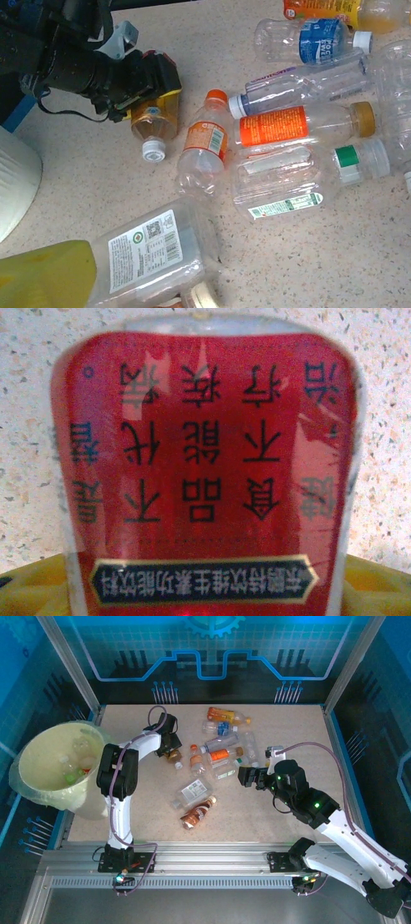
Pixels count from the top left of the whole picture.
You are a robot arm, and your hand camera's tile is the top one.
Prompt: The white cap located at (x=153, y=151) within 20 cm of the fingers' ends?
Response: no

